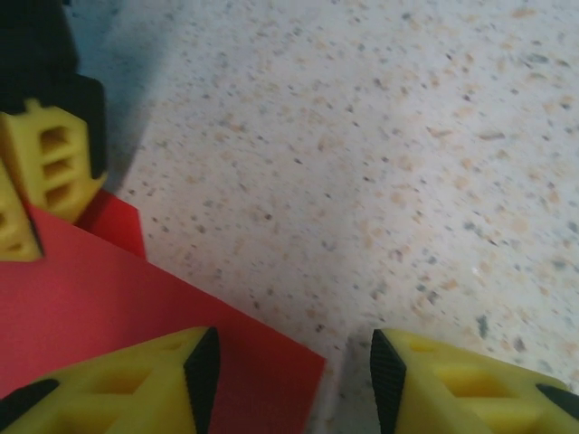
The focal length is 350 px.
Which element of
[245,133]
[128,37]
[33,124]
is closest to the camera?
[33,124]

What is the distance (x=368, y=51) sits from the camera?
0.405ft

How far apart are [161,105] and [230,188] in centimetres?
5.5

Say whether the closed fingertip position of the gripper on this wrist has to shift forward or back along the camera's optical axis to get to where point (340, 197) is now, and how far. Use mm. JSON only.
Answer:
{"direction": "forward", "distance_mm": 23}

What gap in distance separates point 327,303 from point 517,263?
54mm

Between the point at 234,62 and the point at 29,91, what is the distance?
7.7 cm

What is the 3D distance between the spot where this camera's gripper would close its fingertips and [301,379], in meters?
0.018

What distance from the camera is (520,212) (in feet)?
0.317

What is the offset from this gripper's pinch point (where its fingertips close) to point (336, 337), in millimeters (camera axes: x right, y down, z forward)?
(13, 3, 14)

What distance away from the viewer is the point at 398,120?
114 mm

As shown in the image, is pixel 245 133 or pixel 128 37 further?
pixel 128 37

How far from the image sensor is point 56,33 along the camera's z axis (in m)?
0.087

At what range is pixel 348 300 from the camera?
108mm

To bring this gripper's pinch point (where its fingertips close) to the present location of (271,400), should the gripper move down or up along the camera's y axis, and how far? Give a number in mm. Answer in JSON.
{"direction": "down", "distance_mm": 20}

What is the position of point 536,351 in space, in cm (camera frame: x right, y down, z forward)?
(6.3, 3.4, 8.9)

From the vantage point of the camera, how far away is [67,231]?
0.390 feet

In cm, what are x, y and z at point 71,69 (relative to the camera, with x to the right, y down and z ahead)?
(-5.9, -4.0, 9.3)

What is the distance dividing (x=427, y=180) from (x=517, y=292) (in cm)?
3.9

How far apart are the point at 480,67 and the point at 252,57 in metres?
0.083

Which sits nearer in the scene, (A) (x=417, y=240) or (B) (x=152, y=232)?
(A) (x=417, y=240)

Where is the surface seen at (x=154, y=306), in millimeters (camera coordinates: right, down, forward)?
(-44, 29, 114)

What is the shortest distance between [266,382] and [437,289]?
0.057 m

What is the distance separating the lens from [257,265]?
0.396ft

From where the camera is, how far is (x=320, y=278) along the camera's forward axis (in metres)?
0.112

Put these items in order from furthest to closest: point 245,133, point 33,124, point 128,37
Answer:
point 128,37, point 245,133, point 33,124

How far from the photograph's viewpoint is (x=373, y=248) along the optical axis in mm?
109

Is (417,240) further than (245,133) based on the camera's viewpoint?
No
